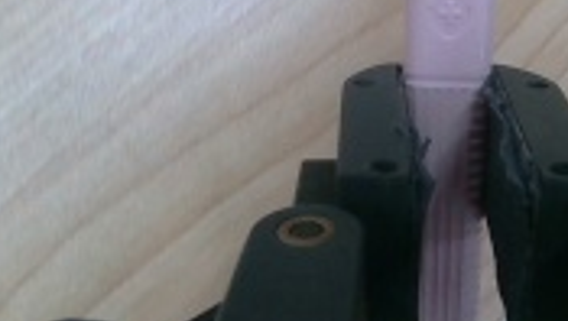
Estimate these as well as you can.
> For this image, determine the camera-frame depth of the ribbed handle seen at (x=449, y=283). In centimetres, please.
About 9.9 cm.
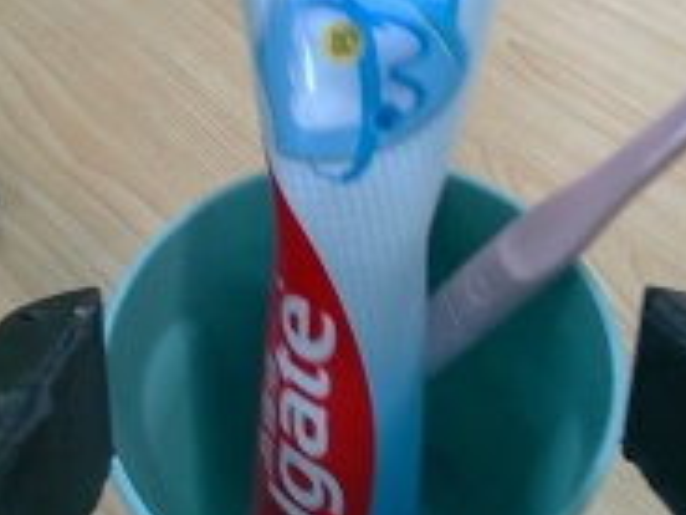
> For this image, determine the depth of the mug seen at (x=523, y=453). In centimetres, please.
About 17.4 cm.
